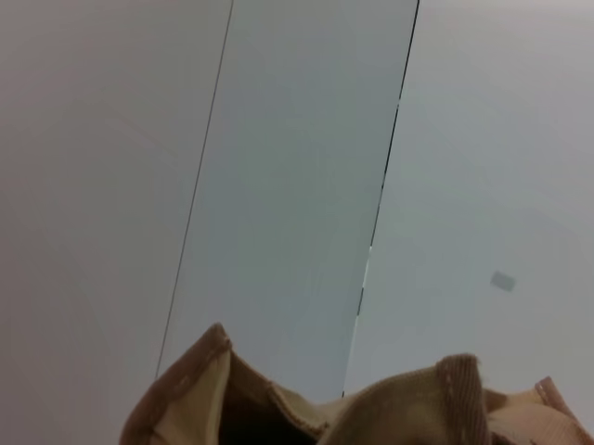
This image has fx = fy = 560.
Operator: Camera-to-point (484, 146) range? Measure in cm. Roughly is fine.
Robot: 88 centimeters
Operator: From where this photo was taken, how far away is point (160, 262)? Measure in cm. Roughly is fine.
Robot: 55 centimeters
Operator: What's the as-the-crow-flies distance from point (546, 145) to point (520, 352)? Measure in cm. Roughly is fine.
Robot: 30 centimeters
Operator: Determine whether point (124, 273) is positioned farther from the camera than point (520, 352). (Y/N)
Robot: N
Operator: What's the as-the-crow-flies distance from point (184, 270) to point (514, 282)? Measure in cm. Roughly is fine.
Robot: 51 centimeters
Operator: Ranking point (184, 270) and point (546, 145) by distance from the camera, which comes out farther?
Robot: point (546, 145)
